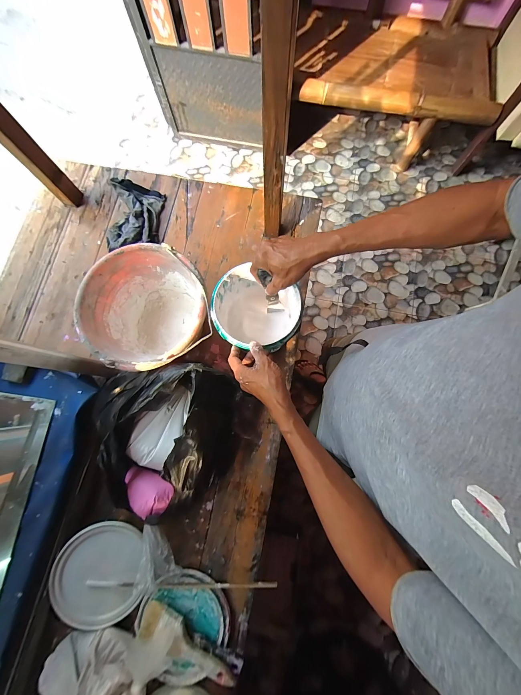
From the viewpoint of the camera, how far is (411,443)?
22.8cm

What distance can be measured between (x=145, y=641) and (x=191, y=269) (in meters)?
0.689

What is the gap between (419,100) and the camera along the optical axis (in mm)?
1257

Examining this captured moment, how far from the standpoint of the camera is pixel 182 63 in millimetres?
1249

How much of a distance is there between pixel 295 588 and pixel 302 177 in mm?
2260

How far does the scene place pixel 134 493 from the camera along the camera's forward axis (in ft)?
1.622

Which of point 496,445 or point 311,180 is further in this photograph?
point 311,180

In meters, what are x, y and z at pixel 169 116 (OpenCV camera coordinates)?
(-0.566, -1.431, 1.561)

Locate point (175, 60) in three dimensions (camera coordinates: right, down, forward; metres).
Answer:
(-0.420, -1.419, 1.246)

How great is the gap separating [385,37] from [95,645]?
2.686m

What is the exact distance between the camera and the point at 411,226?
1.065ft

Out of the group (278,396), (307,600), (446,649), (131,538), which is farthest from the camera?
(307,600)

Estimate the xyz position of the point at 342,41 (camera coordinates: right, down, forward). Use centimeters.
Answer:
(45.8, -171.5, 141.2)

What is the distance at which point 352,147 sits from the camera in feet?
5.384

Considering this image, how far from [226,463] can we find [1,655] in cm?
52.2

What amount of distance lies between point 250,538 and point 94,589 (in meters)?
0.321

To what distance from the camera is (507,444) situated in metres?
0.177

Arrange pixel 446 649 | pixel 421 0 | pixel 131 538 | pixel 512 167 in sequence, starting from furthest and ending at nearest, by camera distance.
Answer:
pixel 512 167, pixel 421 0, pixel 131 538, pixel 446 649

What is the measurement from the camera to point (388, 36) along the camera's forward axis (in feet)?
4.613

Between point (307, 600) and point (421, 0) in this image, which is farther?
point (421, 0)

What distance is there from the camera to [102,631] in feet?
1.632

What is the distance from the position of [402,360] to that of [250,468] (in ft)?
1.369

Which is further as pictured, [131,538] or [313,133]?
[313,133]
